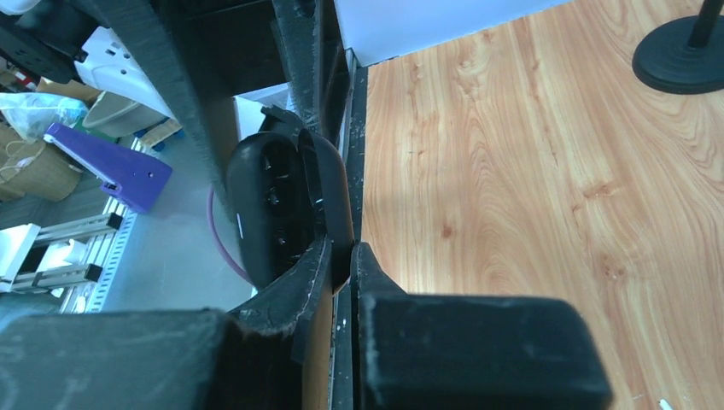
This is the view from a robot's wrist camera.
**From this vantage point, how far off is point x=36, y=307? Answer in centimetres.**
73.7

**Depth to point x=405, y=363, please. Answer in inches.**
1.2

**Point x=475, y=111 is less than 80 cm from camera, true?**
Yep

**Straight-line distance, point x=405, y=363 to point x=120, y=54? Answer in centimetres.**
47.4

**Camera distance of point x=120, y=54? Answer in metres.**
0.389

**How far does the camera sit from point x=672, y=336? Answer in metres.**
0.315

